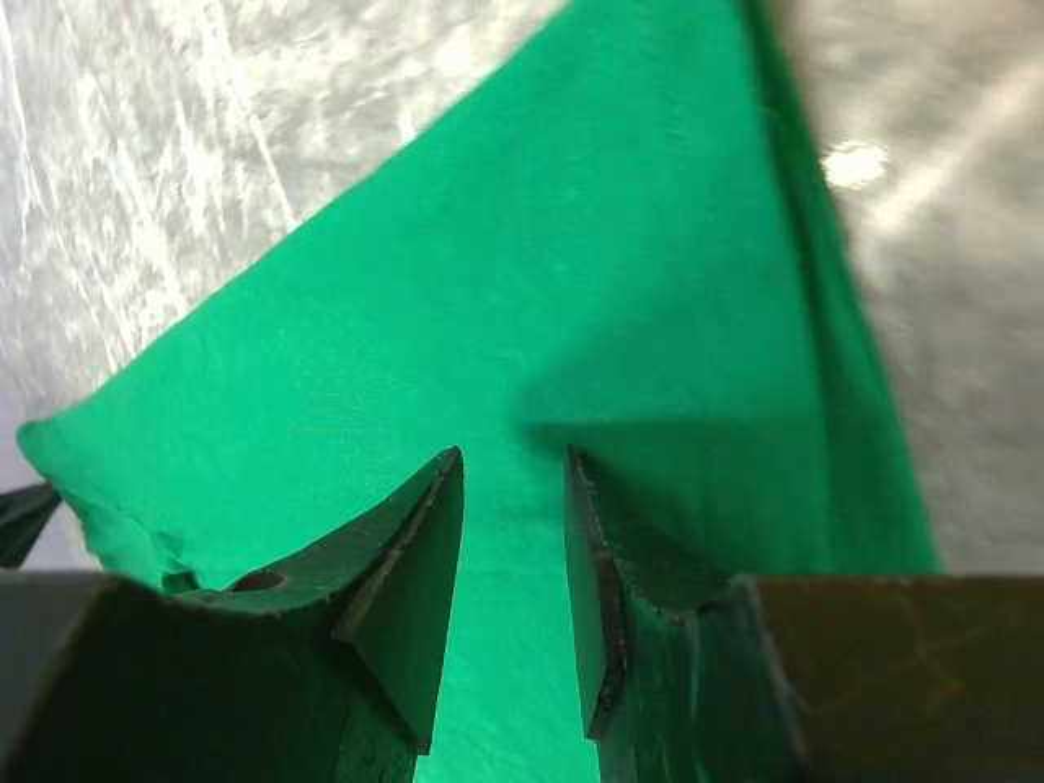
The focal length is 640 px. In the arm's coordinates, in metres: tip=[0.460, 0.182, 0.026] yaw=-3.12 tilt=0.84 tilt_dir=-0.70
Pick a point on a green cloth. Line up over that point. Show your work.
Green cloth: at (596, 261)
Where the gripper would land: (544, 450)
Error right in the image ≈ 0.015 m
Error up in the image ≈ 0.048 m
Image right, in the arm's axes = (cos(yaw), sin(yaw)) = (cos(-3.12), sin(-3.12)) = (-1.000, -0.022)
Image up, in the arm's axes = (-sin(yaw), cos(yaw)) = (0.022, -1.000)
Move = error right × image right + error up × image up = 0.015 × (-1.000, -0.022) + 0.048 × (0.022, -1.000) = (-0.014, -0.048) m
Target = tip + move = (0.460, 0.182) + (-0.014, -0.048) = (0.446, 0.134) m
Length of the move = √((-0.014)² + (-0.048)²) = 0.050 m
Lined up before the move (within 0.02 m)? 0.050 ≥ 0.02, so no
